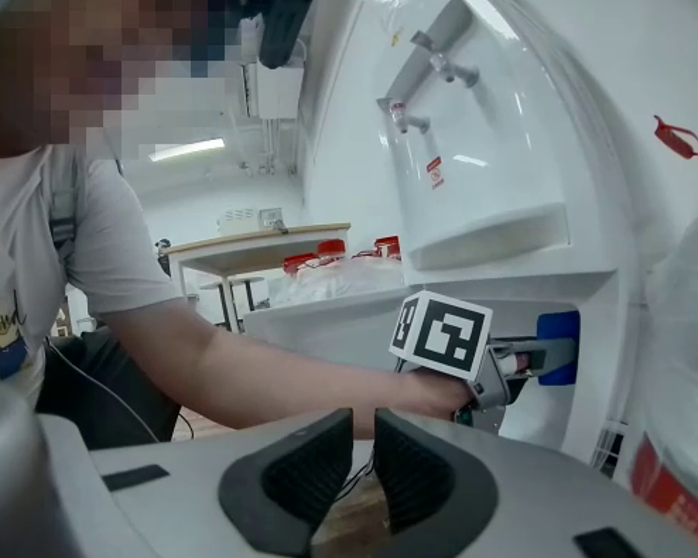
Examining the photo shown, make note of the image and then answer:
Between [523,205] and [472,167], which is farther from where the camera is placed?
[472,167]

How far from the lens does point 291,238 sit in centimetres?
104.0

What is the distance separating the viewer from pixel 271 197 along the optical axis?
3148mm

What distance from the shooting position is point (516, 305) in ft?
1.032

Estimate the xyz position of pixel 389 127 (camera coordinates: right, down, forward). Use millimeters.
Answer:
(65, -270, 337)

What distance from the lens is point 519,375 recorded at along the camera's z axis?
137 millimetres

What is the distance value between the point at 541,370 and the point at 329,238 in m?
1.047

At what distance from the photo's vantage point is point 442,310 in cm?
16.4

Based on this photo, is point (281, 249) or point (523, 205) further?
point (281, 249)

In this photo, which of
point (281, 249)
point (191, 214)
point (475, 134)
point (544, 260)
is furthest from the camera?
point (191, 214)

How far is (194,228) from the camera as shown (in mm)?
2922

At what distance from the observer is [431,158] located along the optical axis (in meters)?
0.292

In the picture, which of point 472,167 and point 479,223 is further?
point 472,167

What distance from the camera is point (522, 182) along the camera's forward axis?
0.543 ft

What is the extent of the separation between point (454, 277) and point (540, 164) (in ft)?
0.499

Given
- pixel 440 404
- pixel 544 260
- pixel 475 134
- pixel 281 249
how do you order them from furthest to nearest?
pixel 281 249, pixel 475 134, pixel 440 404, pixel 544 260

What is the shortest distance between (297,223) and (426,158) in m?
3.141

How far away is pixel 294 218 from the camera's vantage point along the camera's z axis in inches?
126.90

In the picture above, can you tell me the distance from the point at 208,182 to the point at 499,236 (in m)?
3.935

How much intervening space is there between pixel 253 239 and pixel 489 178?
3.356ft

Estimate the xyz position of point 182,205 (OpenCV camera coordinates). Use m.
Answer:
(-2.581, -1.182, 2.868)

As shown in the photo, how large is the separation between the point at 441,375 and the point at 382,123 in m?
0.418

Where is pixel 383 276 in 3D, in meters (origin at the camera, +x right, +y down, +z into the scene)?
(0.068, -0.006, 0.414)
